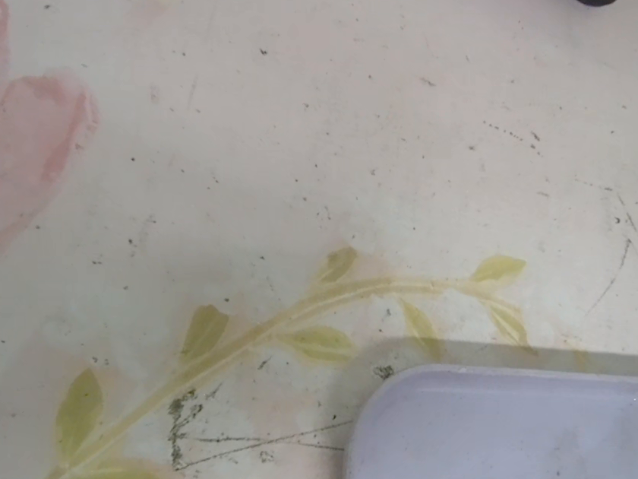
What's the z-distance of pixel column 45, row 268 from the camera?
A: 7.4 inches
B: 19.6 inches
C: 32.1 inches
D: 12.0 inches
A
What's the z-distance of pixel column 624, row 111 from the camera?
A: 10.5 inches
B: 6.2 inches
A
What's the z-distance of pixel column 489, row 220 from the camera?
A: 4.6 inches
B: 36.1 inches
C: 18.1 inches
D: 9.1 inches
D
What's the z-distance of pixel column 148, row 471 from the camera?
A: 21.7 inches
B: 6.9 inches
C: 3.9 inches
D: 12.2 inches
B
What's the z-distance of pixel column 594, row 45 from the camera?
A: 16.7 inches
B: 10.8 inches
C: 4.5 inches
D: 7.0 inches
B
What's the z-distance of pixel column 510, row 346 from the camera?
A: 51.1 inches
B: 8.5 inches
C: 15.4 inches
D: 28.1 inches
B
Distance of pixel column 261, row 382 from the lens?
A: 11.7 inches
B: 7.5 inches
B
